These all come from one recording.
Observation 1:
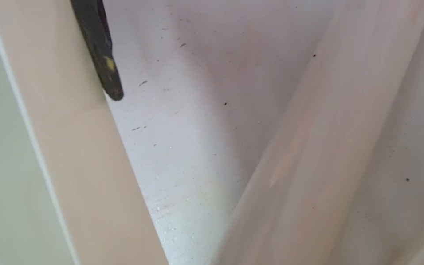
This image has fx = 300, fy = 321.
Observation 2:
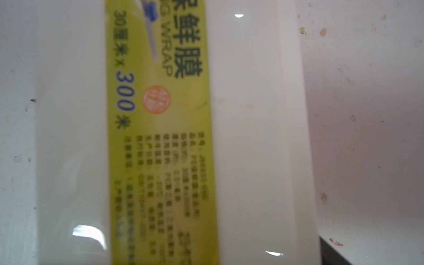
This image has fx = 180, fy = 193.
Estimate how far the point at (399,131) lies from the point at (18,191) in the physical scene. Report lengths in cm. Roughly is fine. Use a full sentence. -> The point at (399,131) lies at a distance from the point at (18,191) of about 34 centimeters.
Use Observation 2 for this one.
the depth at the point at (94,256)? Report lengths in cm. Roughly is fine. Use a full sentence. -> Looking through the camera, the point at (94,256) is about 6 centimeters away.
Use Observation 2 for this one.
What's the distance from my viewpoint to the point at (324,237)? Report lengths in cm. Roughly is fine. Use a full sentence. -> The depth of the point at (324,237) is 17 centimeters.
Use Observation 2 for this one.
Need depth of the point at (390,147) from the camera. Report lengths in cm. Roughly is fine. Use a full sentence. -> Seen from the camera, the point at (390,147) lies at a depth of 18 centimeters.
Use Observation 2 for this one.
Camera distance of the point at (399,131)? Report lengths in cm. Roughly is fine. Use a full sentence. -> The z-distance from the camera to the point at (399,131) is 19 centimeters.
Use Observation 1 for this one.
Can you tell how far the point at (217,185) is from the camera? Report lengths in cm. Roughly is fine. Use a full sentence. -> Measured from the camera, the point at (217,185) is 28 centimeters away.
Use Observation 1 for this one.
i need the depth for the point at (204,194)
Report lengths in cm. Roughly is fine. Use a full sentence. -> The point at (204,194) is at a depth of 28 centimeters.
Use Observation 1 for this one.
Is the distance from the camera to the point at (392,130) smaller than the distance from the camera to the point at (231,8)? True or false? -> True.
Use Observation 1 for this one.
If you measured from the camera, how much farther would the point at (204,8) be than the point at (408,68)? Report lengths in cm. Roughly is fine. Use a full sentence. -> The depth offset of the point at (204,8) relative to the point at (408,68) is 10 centimeters.
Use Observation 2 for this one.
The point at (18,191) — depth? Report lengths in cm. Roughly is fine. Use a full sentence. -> Seen from the camera, the point at (18,191) lies at a depth of 13 centimeters.
